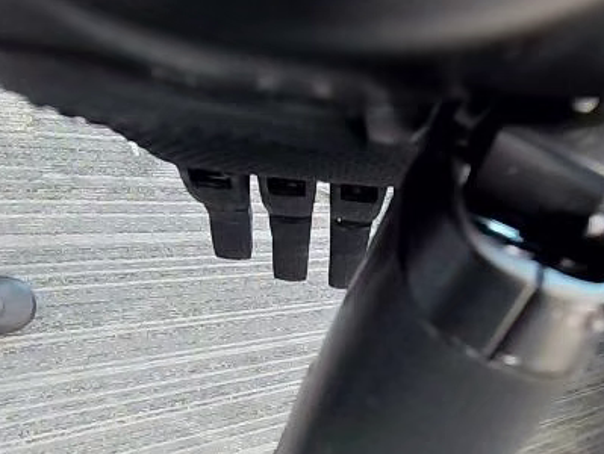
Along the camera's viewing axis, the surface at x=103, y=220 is 57.7cm out.
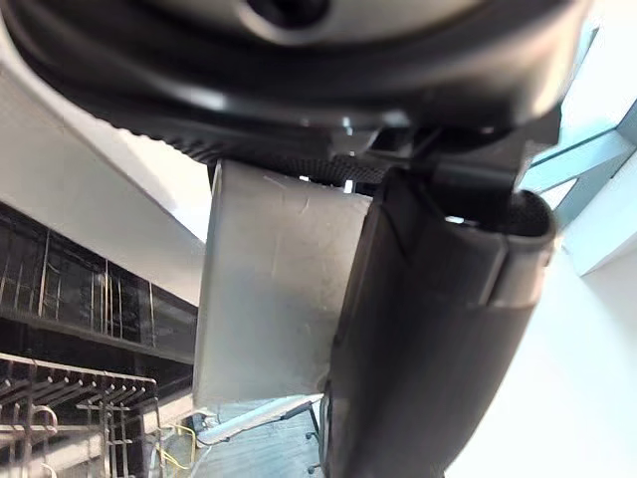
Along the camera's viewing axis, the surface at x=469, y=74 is 4.3cm out.
